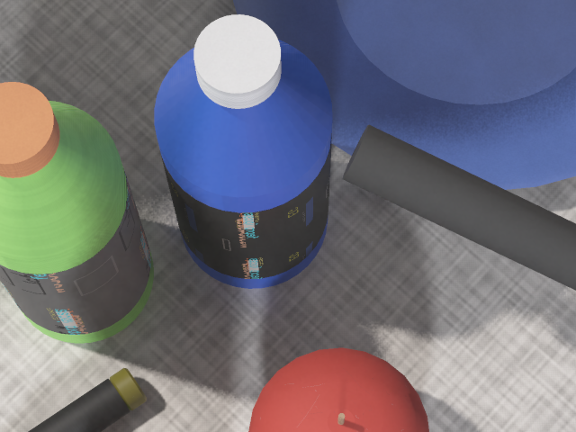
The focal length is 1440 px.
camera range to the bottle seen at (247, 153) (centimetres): 52.1
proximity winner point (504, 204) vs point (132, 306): point (504, 204)
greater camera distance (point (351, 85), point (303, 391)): point (351, 85)
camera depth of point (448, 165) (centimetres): 51.7
